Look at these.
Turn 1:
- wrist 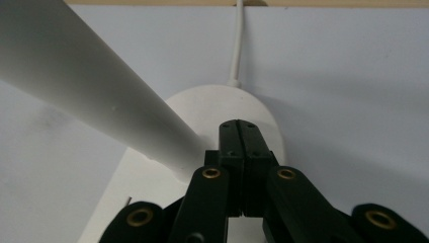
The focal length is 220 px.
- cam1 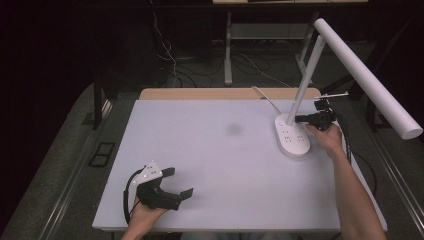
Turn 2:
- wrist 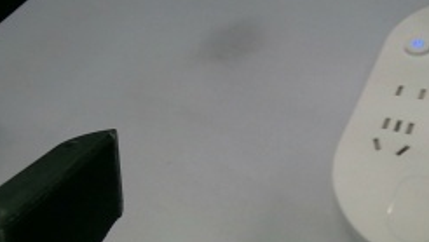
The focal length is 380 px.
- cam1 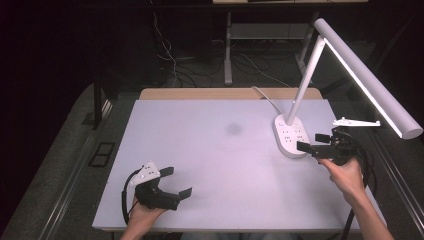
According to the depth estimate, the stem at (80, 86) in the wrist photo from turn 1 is 53 mm from the camera.
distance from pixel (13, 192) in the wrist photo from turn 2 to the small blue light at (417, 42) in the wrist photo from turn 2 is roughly 222 mm
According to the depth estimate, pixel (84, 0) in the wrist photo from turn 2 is 524 mm from the camera.
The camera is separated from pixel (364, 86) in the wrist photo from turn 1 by 137 mm.
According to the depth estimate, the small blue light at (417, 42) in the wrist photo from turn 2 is 215 mm from the camera.
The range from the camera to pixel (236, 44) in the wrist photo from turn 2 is 337 mm.
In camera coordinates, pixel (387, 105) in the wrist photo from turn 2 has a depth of 201 mm.
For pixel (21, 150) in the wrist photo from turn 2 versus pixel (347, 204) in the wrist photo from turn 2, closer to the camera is pixel (347, 204) in the wrist photo from turn 2.
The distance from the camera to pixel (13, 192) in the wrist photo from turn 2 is 70 mm.
